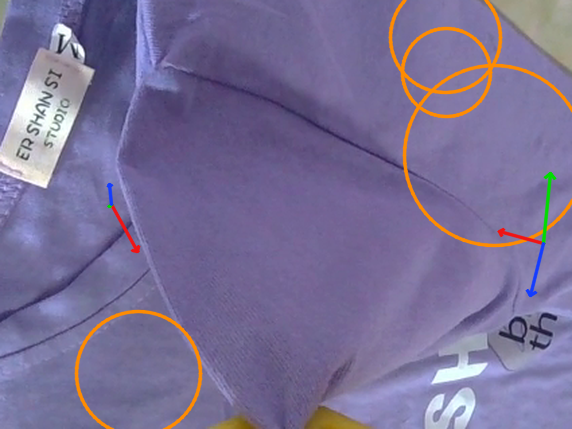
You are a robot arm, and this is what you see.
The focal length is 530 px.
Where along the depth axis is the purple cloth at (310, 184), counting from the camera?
17.8 centimeters
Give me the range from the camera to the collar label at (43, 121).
16.2 centimeters
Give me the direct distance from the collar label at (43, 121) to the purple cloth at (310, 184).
8.6 centimeters
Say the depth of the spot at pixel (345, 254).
17.1 centimeters
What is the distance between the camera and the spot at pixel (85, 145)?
16.9 centimeters
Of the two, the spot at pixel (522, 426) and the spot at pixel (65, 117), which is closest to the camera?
The spot at pixel (65, 117)
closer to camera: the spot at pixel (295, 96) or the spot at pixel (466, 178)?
The spot at pixel (295, 96)
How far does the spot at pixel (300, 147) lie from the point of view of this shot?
18.3 centimeters
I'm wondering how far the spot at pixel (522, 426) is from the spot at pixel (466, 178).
16.2 centimeters
